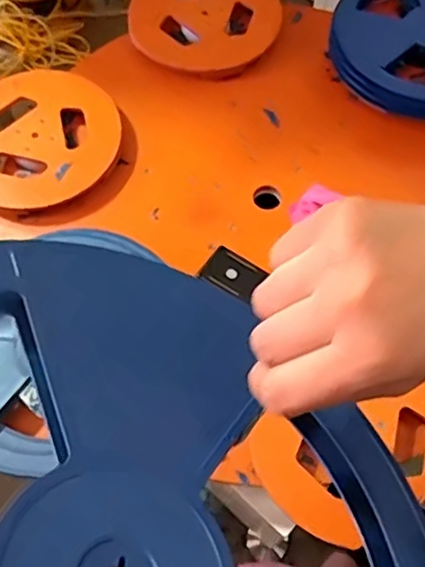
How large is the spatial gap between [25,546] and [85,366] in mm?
82

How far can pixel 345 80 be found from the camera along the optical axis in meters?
1.025

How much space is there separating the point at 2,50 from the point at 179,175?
96.5 cm

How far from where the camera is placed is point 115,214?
97.3cm

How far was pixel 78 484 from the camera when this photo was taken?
10.19 inches

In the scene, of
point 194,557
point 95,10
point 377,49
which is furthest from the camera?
point 95,10

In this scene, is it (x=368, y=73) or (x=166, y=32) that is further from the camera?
(x=166, y=32)

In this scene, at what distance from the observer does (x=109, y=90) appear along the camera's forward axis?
1.049 meters

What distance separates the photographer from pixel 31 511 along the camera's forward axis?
0.805 feet

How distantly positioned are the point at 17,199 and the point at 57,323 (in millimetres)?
738

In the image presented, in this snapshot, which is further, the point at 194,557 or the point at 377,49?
the point at 377,49

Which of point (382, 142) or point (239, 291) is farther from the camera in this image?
point (382, 142)

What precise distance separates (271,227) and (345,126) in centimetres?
22.7

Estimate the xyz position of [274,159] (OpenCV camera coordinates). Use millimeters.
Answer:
(100, -198, 1017)

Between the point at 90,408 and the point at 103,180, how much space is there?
75.9 centimetres

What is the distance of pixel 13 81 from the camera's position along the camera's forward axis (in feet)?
3.334

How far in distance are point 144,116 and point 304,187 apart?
29.0 centimetres

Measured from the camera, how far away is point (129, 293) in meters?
0.329

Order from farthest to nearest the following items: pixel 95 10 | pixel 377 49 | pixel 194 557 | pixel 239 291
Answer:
1. pixel 95 10
2. pixel 377 49
3. pixel 239 291
4. pixel 194 557

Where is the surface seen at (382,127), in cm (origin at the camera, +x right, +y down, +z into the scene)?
(27.6, -25.4, 103.0)

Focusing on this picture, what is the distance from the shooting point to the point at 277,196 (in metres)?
1.000

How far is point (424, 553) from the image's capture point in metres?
0.311

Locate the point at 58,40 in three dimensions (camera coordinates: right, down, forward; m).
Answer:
(-0.400, -0.629, 1.638)
